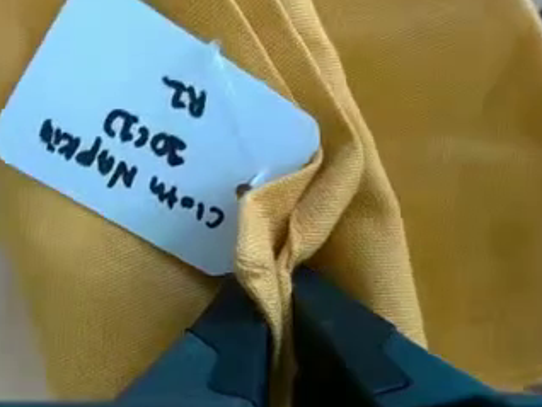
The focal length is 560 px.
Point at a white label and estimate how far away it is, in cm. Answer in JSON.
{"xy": [140, 123], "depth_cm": 10.2}
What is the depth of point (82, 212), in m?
0.104
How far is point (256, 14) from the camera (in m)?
0.104
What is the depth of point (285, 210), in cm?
10.0
